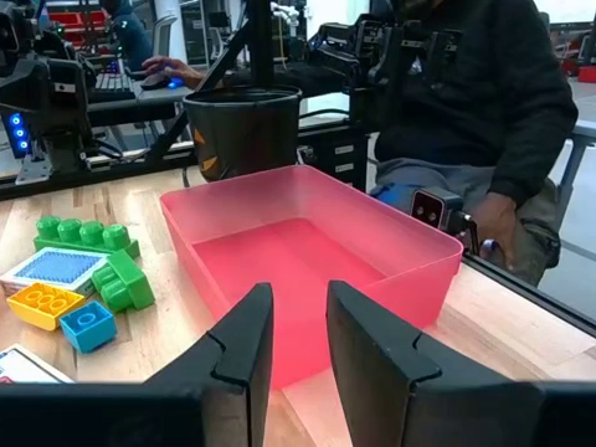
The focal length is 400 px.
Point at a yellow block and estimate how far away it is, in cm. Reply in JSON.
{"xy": [41, 303], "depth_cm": 34.7}
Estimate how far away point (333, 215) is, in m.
0.46
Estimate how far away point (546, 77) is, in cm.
66.9
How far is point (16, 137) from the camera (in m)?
0.65
